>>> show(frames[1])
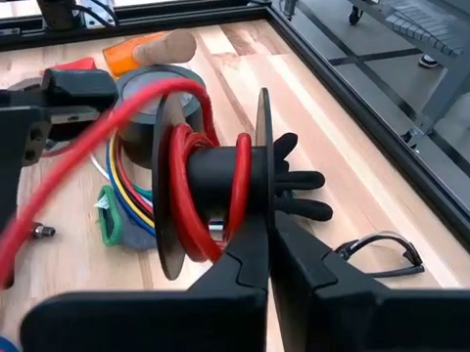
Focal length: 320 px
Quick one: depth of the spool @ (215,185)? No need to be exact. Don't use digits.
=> One hundred fifteen millimetres
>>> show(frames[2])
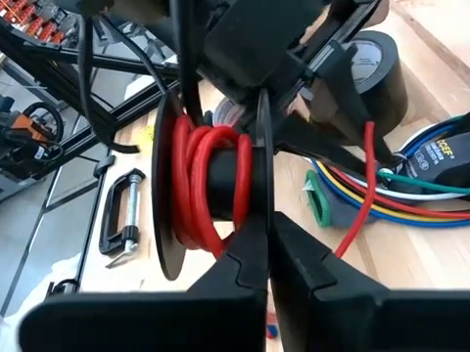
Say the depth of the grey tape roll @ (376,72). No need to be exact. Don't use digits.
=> Three hundred six millimetres
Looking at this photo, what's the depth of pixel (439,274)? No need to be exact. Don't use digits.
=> Two hundred fifty-four millimetres
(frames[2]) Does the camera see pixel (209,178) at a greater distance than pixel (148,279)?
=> No
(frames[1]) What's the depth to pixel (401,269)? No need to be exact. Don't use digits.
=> Three hundred three millimetres
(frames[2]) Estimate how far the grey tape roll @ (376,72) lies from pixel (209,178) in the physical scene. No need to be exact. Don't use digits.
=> Two hundred sixty-two millimetres
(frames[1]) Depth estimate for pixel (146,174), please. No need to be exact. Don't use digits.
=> Three hundred sixty-seven millimetres
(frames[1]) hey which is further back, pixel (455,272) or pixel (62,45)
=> Pixel (62,45)
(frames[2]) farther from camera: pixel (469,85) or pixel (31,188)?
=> Pixel (31,188)
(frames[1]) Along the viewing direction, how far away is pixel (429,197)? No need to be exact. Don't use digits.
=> Three hundred sixty-two millimetres
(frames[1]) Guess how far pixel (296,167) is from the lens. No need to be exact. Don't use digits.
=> Three hundred eighty-eight millimetres
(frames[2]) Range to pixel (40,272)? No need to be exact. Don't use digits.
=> Two thousand twenty-one millimetres
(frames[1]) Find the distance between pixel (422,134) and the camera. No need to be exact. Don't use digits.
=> One thousand four hundred twenty-two millimetres
